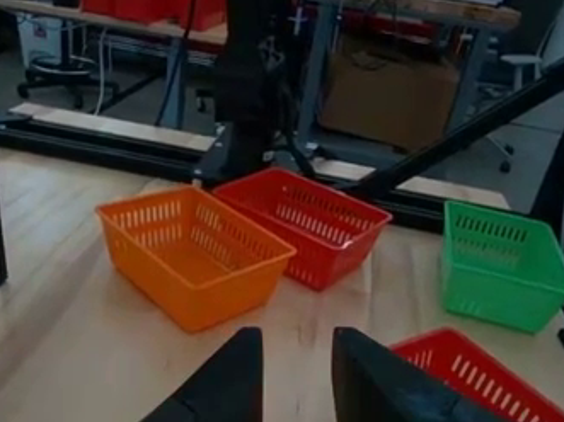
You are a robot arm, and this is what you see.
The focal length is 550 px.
| the red basket at column 440, row 351 fingertip range | 33.8 centimetres |
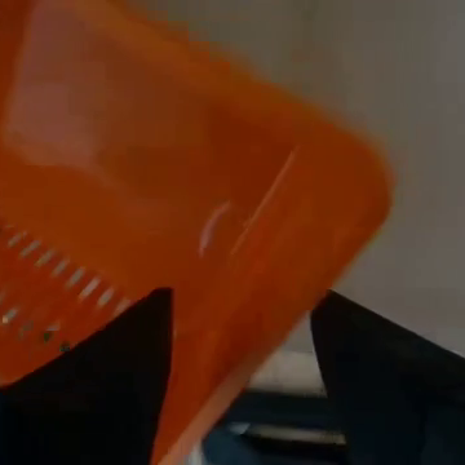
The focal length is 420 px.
| the orange basket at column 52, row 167 fingertip range | 16.0 centimetres |
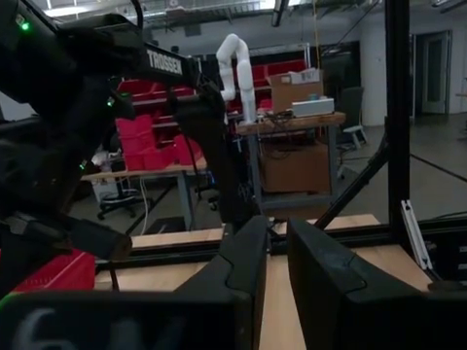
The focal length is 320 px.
| the red basket at column 67, row 273 fingertip range | 35.2 centimetres |
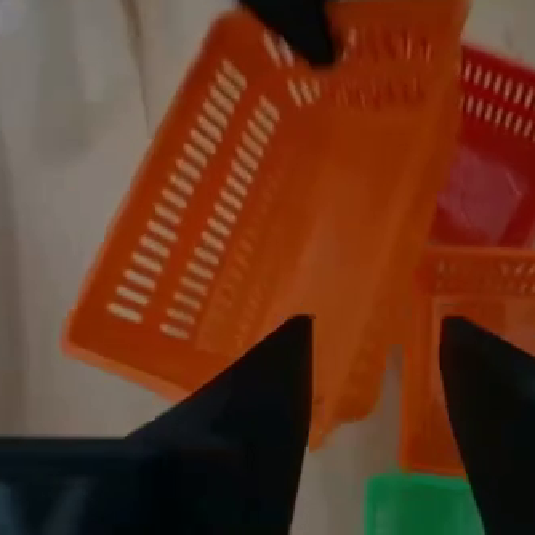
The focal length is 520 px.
| the red basket at column 532, row 114 fingertip range | 27.7 centimetres |
